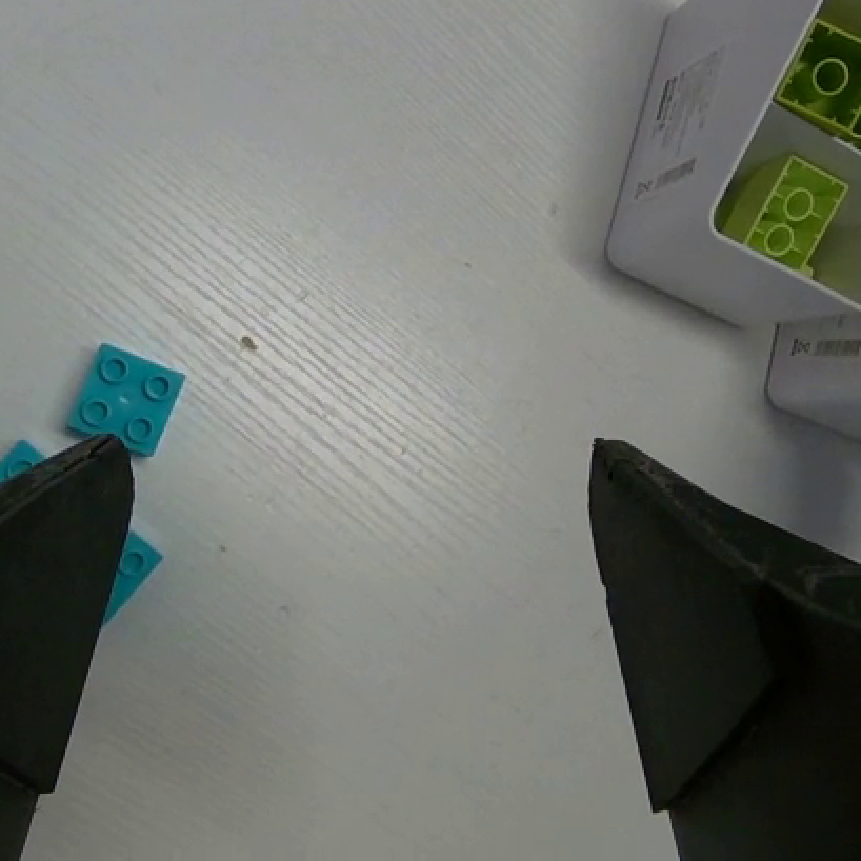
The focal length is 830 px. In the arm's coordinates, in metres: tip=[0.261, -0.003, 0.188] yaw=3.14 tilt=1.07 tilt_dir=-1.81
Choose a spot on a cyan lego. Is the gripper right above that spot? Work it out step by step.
Cyan lego: at (129, 396)
Going straight down, the gripper lands at: (196, 466)
Gap right in the image ≈ -0.027 m
Gap up in the image ≈ 0.024 m
Image right, in the arm's axes = (cos(yaw), sin(yaw)) = (cos(3.14), sin(3.14)) = (-1.000, 0.002)
Image up, in the arm's axes = (-sin(yaw), cos(yaw)) = (-0.002, -1.000)
Move = gap right × image right + gap up × image up = -0.027 × (-1.000, 0.002) + 0.024 × (-0.002, -1.000) = (0.027, -0.024) m
Goal = tip + move = (0.261, -0.003) + (0.027, -0.024) = (0.288, -0.027) m
Length of the move = √(0.027² + (-0.024)²) = 0.036 m
Lined up (within 0.02 m)? 0.036 ≥ 0.02, so no
